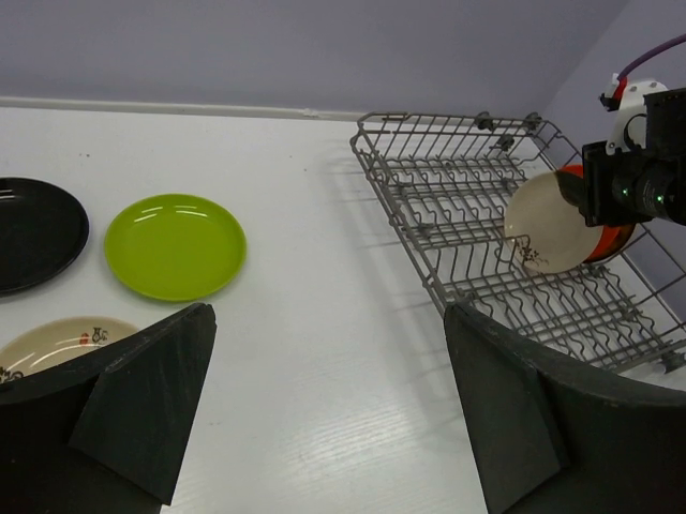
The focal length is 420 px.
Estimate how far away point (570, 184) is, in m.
0.56
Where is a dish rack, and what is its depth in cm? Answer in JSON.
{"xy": [444, 174], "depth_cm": 72.7}
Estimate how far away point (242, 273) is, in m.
0.49
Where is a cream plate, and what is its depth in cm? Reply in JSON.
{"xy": [561, 241], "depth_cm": 61.2}
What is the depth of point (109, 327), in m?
0.40
